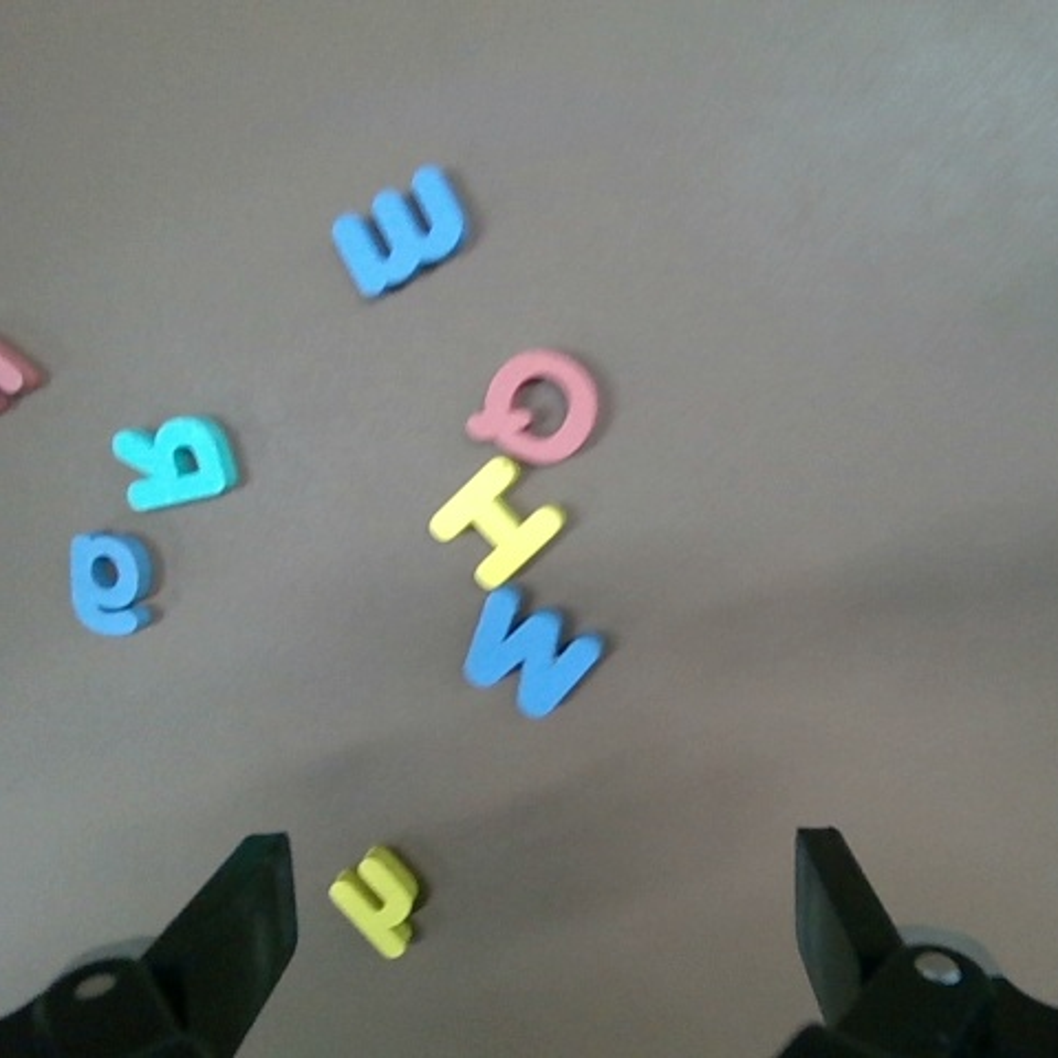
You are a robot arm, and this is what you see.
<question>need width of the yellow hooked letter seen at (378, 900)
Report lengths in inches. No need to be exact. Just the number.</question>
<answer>1</answer>
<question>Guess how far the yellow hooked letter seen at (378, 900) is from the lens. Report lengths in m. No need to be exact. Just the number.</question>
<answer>0.29</answer>
